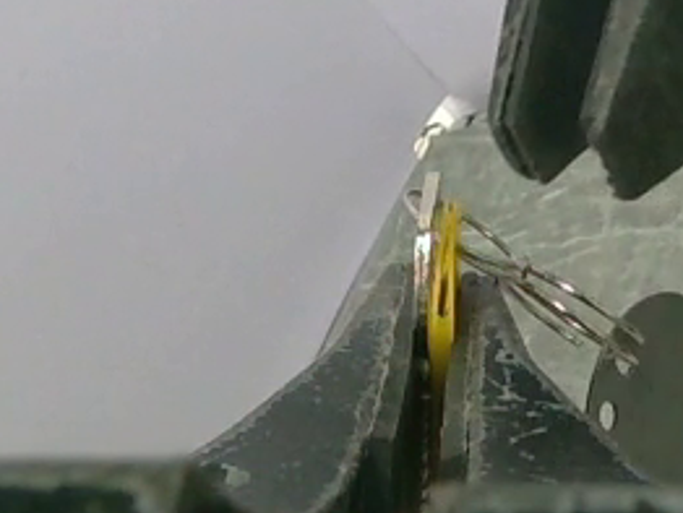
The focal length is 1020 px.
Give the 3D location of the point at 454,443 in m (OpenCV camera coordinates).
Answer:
(0.010, 0.017, 0.091)

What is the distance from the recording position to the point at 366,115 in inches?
34.50

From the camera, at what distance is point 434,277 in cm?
12.6

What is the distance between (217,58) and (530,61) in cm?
65.4

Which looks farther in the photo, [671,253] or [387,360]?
[671,253]

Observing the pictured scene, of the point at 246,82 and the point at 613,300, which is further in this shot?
the point at 246,82

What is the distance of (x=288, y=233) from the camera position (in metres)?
0.81

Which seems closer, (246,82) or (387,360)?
(387,360)

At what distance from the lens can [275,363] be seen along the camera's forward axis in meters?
0.79

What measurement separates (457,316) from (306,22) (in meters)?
0.74

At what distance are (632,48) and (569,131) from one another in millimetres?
30

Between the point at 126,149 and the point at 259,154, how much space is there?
4.43 inches

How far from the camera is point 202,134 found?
0.77m

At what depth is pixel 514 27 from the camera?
148mm

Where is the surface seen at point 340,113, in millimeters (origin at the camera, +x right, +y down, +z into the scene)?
(0, -120, 856)

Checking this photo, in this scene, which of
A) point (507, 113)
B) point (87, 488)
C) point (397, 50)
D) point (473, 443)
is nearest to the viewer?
point (87, 488)

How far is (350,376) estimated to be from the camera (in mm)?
104

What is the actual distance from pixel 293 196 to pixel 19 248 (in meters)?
0.23

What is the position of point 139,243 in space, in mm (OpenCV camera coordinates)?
(-135, -10, 723)

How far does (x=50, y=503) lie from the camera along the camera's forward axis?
3.7cm

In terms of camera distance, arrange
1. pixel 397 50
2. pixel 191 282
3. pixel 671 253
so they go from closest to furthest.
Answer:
1. pixel 671 253
2. pixel 191 282
3. pixel 397 50

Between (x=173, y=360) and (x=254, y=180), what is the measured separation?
0.494 ft

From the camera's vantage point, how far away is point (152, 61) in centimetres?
74.3
